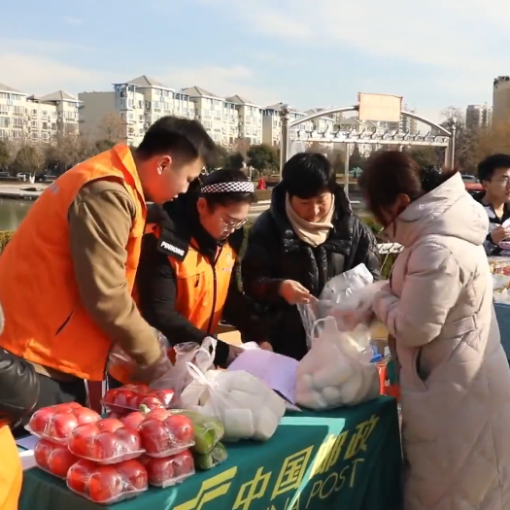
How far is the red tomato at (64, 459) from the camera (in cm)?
155.8
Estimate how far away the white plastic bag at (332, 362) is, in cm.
217.4
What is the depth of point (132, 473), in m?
1.503
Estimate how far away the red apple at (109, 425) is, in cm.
156.0
